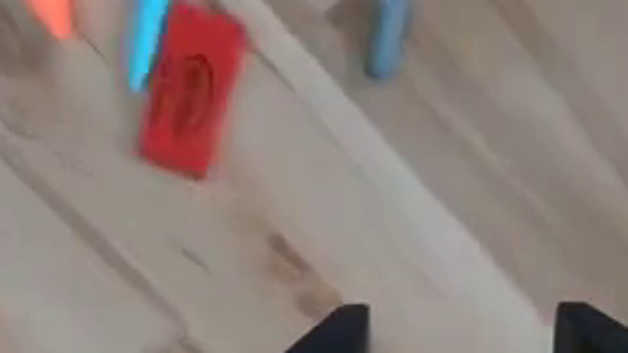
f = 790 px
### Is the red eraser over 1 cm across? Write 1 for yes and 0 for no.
1

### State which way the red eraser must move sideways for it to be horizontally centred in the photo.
Right.

